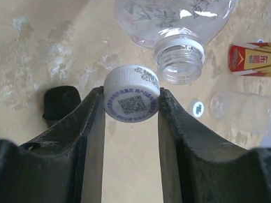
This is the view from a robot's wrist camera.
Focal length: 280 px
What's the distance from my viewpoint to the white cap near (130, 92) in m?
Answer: 0.132
